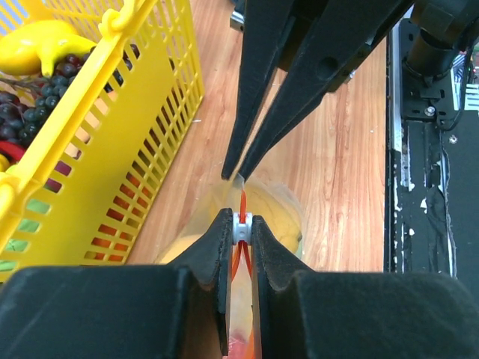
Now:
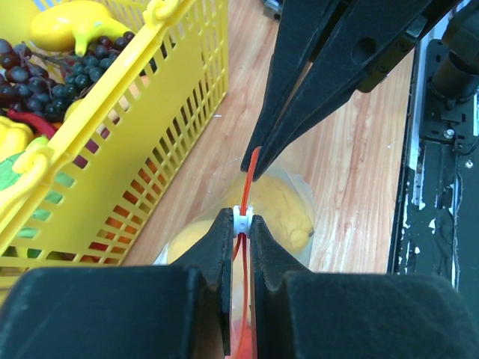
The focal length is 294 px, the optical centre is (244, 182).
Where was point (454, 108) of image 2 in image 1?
[432, 84]
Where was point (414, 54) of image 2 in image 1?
[387, 37]
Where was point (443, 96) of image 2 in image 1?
[420, 74]
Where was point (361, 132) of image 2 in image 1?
[343, 120]
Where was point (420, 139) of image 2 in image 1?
[402, 120]
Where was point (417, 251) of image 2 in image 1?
[411, 233]
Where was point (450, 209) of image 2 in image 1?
[439, 187]
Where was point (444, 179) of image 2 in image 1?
[430, 157]
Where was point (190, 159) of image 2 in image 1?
[174, 168]
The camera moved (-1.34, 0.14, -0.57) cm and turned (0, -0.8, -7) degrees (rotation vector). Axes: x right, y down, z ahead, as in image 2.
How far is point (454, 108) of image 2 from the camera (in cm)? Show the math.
Same point in image 1: (432, 84)
Lens distortion: small
Without the rotation = (432, 84) rotated by (0, 0.8, 7) degrees = (449, 107)
Shift in x = 449 − 454 = -5 px, too small to triangulate
Depth by eye ≈ 43.9 cm
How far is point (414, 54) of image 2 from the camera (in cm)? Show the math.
Same point in image 1: (387, 37)
Lens distortion: small
Without the rotation = (387, 37) rotated by (0, 0.8, 7) degrees = (409, 55)
Shift in x = 409 − 414 = -5 px, too small to triangulate
Depth by eye ≈ 49.9 cm
